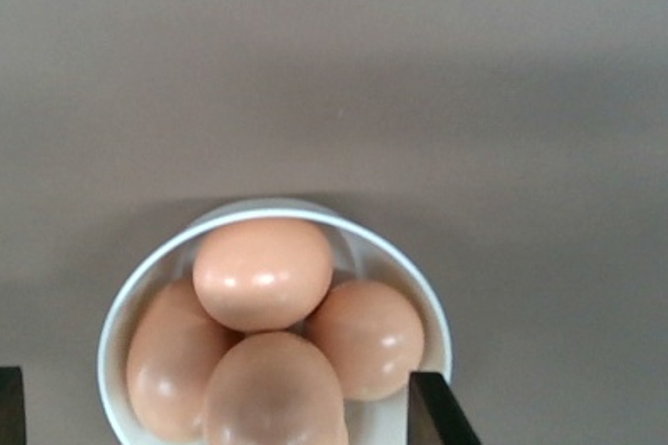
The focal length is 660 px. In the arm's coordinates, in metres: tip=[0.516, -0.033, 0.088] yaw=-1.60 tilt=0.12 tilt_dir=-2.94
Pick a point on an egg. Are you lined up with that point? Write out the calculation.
Egg: at (262, 271)
Going straight down, the gripper lands at: (225, 297)
Gap right in the picture ~ 0.013 m
Gap up in the picture ~ 0.008 m
Picture right, in the arm's axes = (cos(yaw), sin(yaw)) = (cos(-1.60), sin(-1.60)) = (-0.029, -1.000)
Picture up, in the arm's axes = (-sin(yaw), cos(yaw)) = (1.000, -0.029)
Move = gap right * picture right + gap up * picture up = 0.013 * (-0.029, -1.000) + 0.008 * (1.000, -0.029) = (0.008, -0.013) m
Target = tip + move = (0.516, -0.033) + (0.008, -0.013) = (0.524, -0.046) m
Length of the move = sqrt(0.008**2 + (-0.013)**2) = 0.015 m
Lined up (within 0.02 m)? 0.015 < 0.02, so yes
